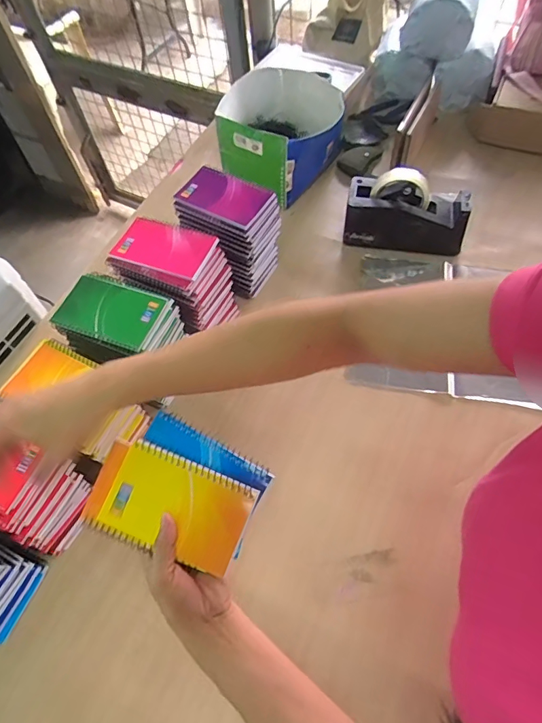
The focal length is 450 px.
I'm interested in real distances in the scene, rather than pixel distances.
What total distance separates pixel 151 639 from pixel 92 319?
39.3cm

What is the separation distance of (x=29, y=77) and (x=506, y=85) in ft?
6.100

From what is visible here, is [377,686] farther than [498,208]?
No

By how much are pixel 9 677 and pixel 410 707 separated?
0.452 metres

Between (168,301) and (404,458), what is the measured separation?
378mm

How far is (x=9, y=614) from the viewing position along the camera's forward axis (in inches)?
21.18

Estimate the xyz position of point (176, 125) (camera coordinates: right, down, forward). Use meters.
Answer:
(-0.380, -0.944, 1.777)

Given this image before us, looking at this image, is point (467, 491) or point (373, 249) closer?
point (467, 491)

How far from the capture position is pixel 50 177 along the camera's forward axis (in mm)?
2493

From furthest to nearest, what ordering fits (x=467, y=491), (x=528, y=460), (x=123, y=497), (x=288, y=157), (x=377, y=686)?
1. (x=288, y=157)
2. (x=467, y=491)
3. (x=377, y=686)
4. (x=123, y=497)
5. (x=528, y=460)

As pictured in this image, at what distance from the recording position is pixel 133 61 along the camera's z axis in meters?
1.651

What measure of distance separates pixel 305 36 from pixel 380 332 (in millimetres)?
1228

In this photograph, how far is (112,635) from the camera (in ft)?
1.724

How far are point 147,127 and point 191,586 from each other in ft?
6.462

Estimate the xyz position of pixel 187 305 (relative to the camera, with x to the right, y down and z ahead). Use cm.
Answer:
(-12.1, -8.1, 64.0)

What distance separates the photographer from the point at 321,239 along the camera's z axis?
33.63 inches

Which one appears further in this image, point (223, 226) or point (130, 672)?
point (223, 226)

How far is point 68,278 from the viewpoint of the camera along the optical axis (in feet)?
7.184

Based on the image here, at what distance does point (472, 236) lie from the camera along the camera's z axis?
85.6 centimetres

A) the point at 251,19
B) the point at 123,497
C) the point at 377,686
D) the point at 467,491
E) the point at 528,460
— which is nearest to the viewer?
the point at 528,460

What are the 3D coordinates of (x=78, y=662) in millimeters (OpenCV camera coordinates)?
(-224, 349, 517)

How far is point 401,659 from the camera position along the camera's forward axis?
0.505m

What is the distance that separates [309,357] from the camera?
38.3 cm
